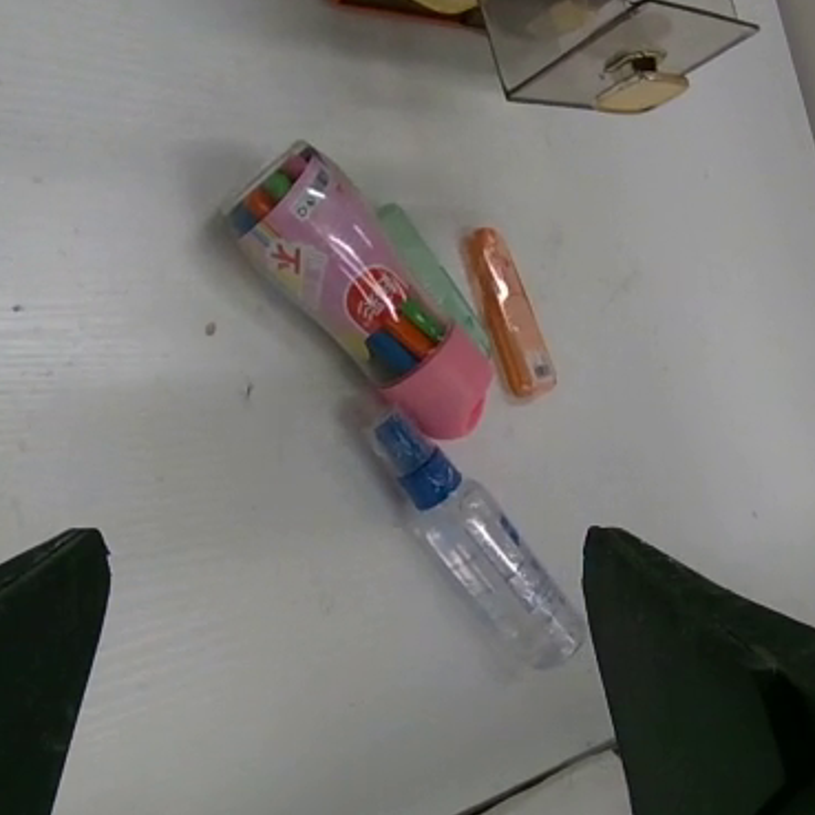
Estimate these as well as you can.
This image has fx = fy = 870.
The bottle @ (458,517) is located 208 millimetres from the end effector's fingertips.
